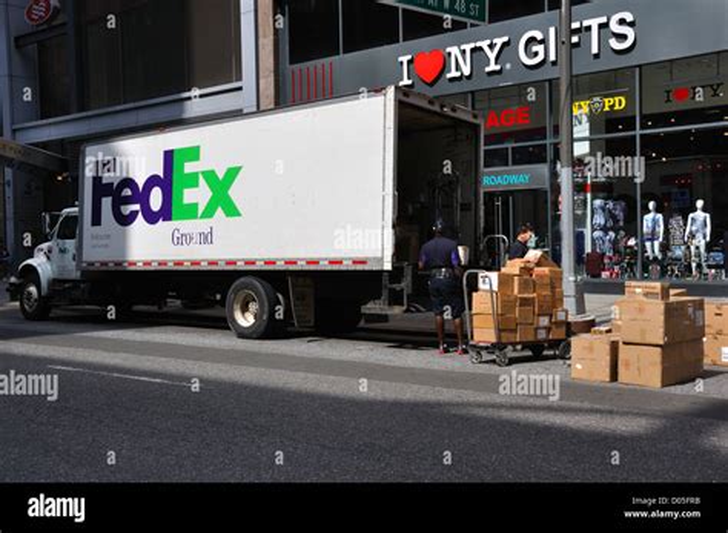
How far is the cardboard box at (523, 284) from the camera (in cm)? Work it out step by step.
Endpoints: (513, 285), (535, 285)
Physical span ≈ 29.2 cm
Apparent span = 535 - 513 = 22 px
Focal length ≈ 800 px
Distance from the camera = focal length × physical span / apparent span = 800 × 29.2 / 22 = 1061.8 cm
